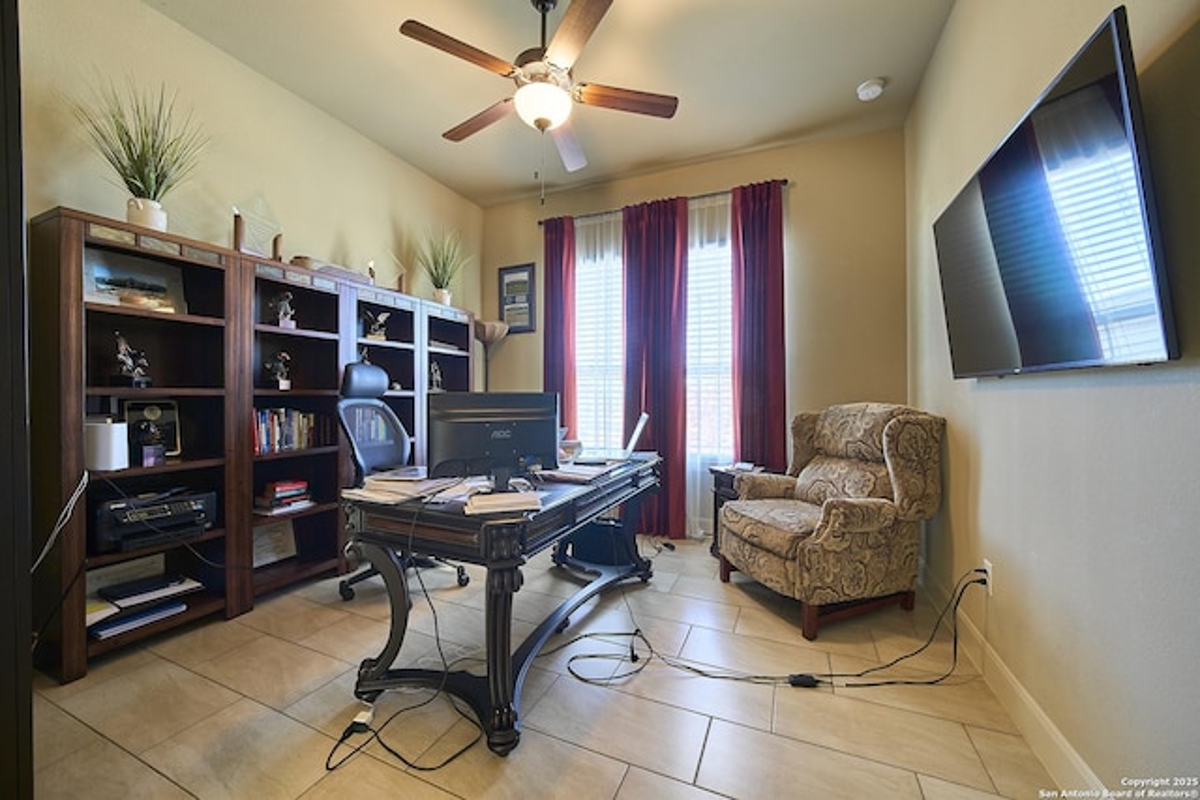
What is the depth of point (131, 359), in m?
2.037
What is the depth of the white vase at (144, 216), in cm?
201.4
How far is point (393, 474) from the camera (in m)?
1.881
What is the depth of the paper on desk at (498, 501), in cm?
145.0
